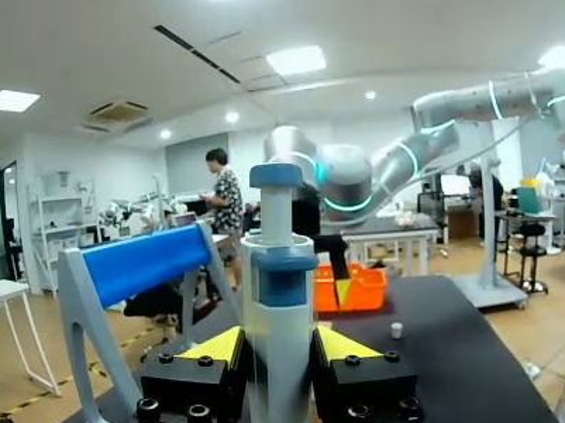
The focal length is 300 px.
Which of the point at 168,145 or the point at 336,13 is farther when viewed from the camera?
the point at 168,145

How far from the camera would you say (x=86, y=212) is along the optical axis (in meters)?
4.299

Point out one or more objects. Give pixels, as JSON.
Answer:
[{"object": "pipette", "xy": [276, 274]}]

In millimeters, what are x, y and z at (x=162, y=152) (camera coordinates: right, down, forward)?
(-2776, -1371, 6483)

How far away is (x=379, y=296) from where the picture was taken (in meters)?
0.692

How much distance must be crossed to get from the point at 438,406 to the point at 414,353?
161 mm

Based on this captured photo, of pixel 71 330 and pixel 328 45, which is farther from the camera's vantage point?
pixel 328 45

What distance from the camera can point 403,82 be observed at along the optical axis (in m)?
3.831

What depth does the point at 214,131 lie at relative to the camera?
5654 mm

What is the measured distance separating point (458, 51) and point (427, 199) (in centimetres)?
225.9

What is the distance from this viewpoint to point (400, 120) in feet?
16.935

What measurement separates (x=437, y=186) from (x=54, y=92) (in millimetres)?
5935

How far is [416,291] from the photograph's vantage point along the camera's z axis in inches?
30.46

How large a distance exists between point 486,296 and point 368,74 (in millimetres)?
3131

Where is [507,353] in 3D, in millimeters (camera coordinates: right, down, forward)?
(397, 245, 369)

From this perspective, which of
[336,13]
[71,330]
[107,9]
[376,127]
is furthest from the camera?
[376,127]

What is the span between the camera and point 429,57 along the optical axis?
10.218ft

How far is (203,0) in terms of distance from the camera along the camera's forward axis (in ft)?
6.060
